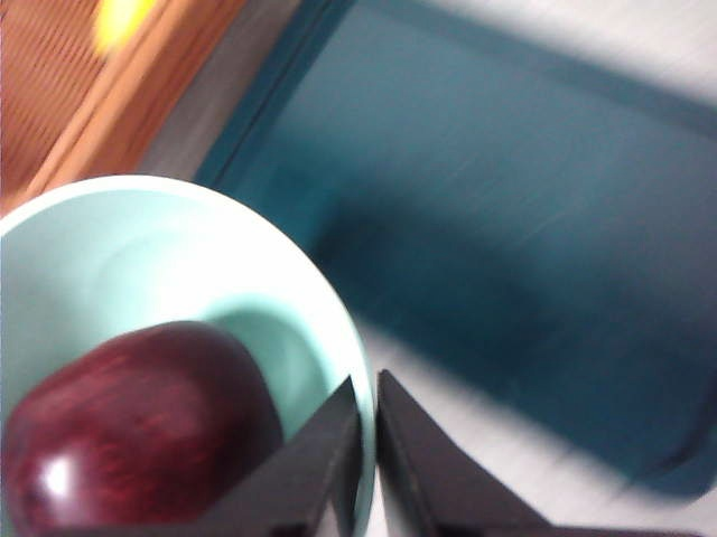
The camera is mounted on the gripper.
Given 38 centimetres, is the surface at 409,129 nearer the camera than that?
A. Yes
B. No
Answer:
A. Yes
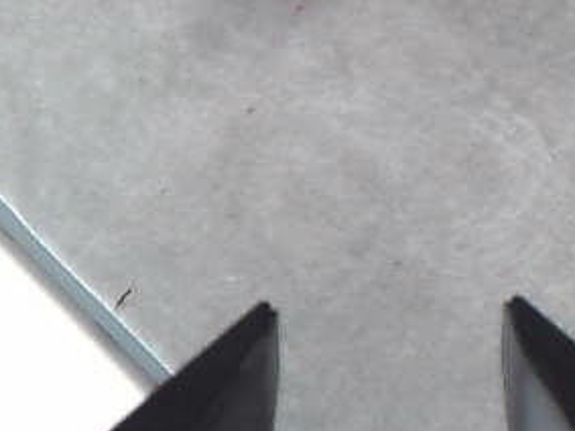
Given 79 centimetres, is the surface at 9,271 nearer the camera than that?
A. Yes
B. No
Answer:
A. Yes
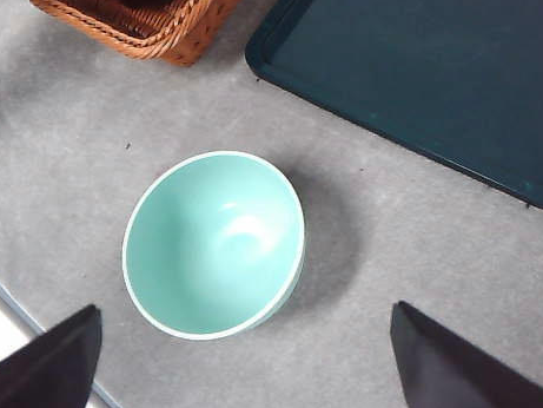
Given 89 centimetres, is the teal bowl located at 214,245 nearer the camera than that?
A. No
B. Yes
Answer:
B. Yes
